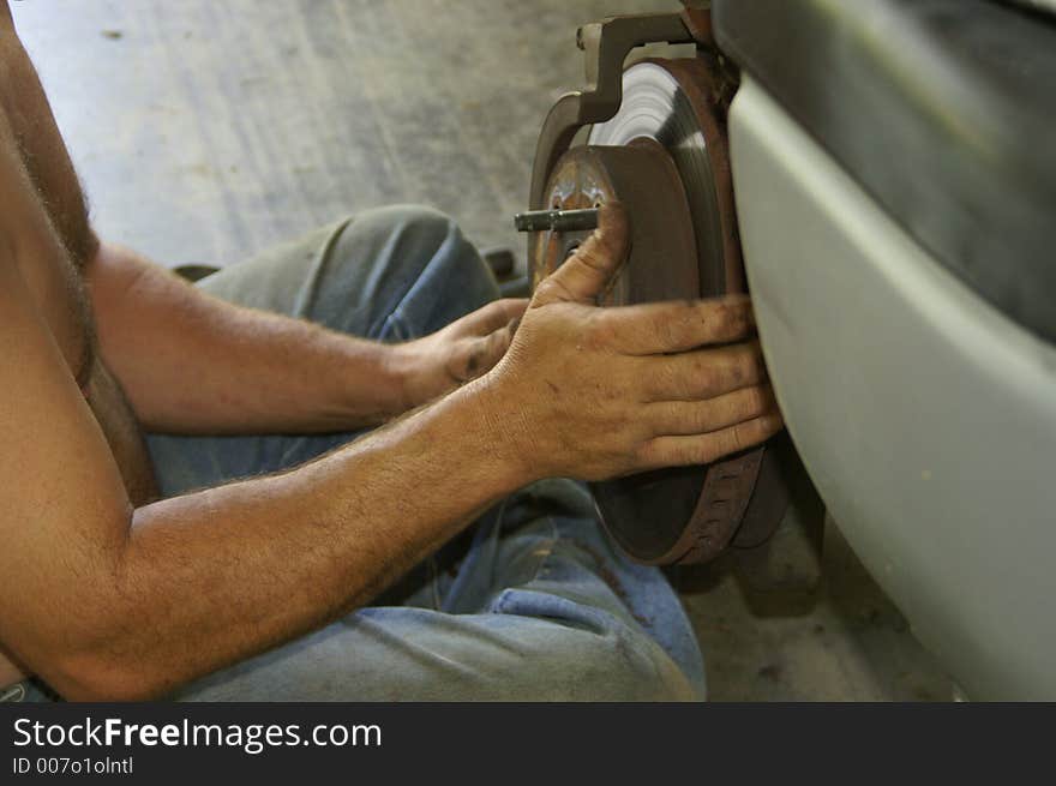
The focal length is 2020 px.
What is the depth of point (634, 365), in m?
1.097
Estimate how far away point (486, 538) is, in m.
1.440
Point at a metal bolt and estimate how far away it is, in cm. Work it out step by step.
Pixel: (557, 220)
Edge pixels: (514, 221), (597, 219)
Size in the image = √((597 − 514)² + (221 − 219)²) = 83 px
Physical size ≈ 5.0 cm
Distance = focal length × physical size / size in the image = 2020 × 5.0 / 83 = 121.7 cm
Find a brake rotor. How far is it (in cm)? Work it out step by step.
Pixel: (667, 268)
Edge pixels: (642, 63), (693, 559)
Size in the image = √((693 − 642)² + (559 − 63)²) = 499 px
Physical size ≈ 29.9 cm
Distance = focal length × physical size / size in the image = 2020 × 29.9 / 499 = 121.0 cm
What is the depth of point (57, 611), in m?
1.108
